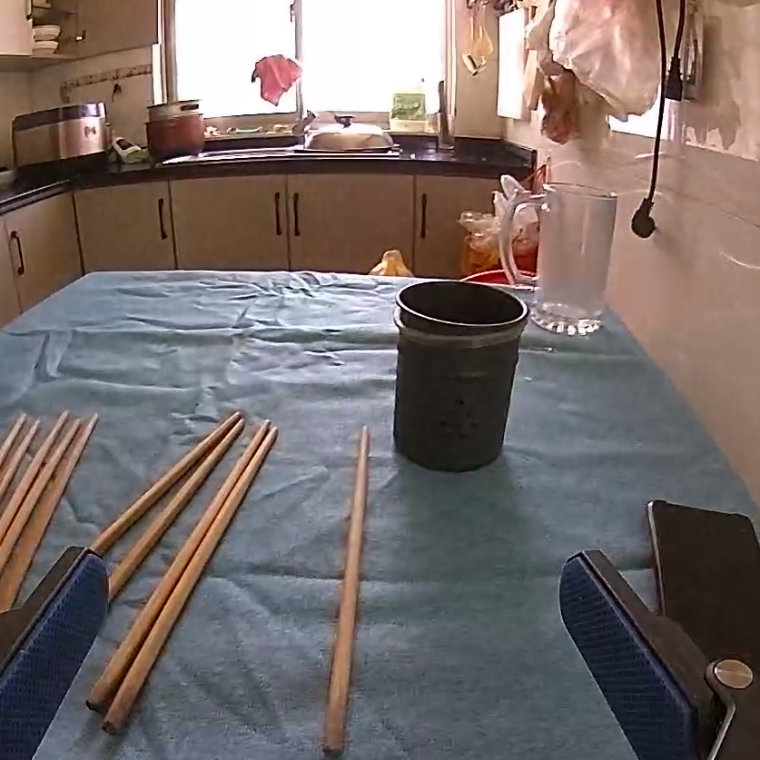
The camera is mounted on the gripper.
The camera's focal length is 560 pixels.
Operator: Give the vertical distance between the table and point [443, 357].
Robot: Its height is 7.6 centimetres.
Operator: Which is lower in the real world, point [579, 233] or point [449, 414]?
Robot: It's point [449, 414].
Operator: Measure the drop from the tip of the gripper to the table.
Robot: I'd estimate 11.3 centimetres.
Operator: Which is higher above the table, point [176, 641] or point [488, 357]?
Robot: It's point [488, 357].
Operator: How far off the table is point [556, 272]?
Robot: Its height is 5.9 centimetres.
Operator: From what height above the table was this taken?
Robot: The camera is at 20.7 centimetres.
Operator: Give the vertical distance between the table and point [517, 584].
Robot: It's 0.0 centimetres up.
